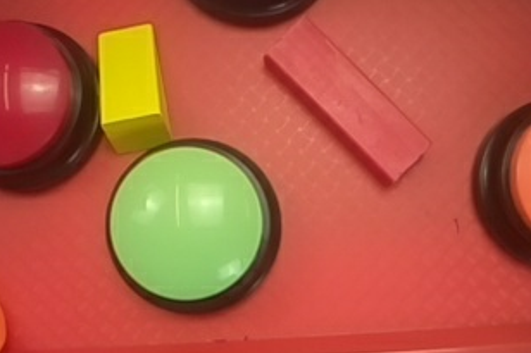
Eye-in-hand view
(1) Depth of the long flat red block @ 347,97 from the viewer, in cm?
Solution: That's 27.7 cm.
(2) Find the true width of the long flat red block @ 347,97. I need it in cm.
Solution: Around 3.0 cm across.
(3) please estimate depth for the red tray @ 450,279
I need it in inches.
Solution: Approximately 11.5 in.
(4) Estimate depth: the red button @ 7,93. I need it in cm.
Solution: Estimated at 26.0 cm.
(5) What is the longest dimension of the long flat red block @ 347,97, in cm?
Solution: I'd guess 8.9 cm.
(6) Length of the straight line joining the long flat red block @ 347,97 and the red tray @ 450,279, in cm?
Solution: 10.6 cm
